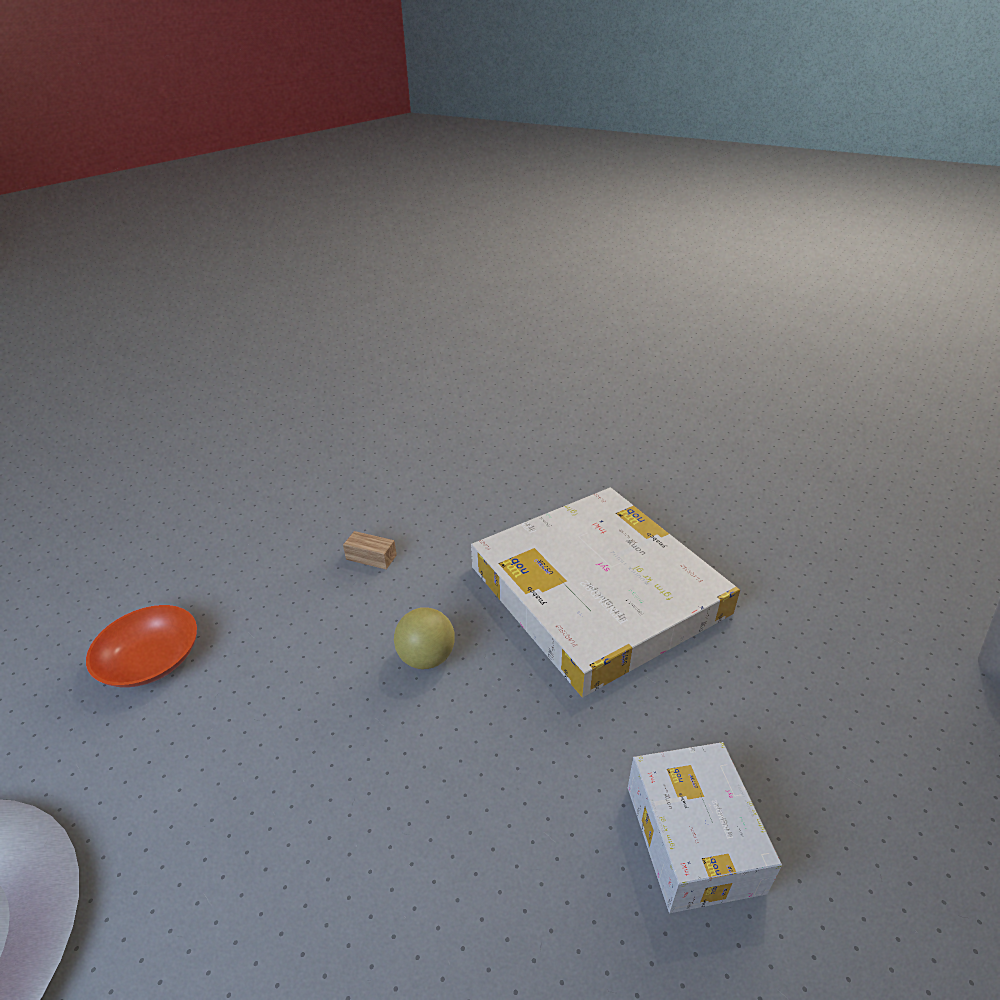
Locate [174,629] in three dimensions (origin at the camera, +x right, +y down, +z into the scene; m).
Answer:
(-0.332, 0.132, 0.682)

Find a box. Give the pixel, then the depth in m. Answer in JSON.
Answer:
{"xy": [601, 587], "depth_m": 0.679}

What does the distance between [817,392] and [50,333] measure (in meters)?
1.416

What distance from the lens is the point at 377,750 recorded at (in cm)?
57.9

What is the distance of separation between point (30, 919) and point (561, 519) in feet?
1.862

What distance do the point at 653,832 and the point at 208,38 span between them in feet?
10.526

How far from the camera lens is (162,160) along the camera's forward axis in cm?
263.2

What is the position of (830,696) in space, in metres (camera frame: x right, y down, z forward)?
(0.303, 0.180, 0.614)

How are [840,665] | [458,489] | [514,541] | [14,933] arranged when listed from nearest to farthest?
[14,933], [840,665], [514,541], [458,489]

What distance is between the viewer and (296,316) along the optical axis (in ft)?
4.451

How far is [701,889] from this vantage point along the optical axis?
456 mm

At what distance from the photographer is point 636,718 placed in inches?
23.59

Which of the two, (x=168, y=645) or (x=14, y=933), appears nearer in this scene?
(x=14, y=933)

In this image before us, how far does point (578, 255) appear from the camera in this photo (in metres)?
1.630

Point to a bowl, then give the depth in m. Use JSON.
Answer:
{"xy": [142, 646], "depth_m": 0.671}

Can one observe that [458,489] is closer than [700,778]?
No

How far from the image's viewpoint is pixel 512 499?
0.859 meters

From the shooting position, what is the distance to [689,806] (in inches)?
19.13

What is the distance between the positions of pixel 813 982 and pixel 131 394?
1160 millimetres
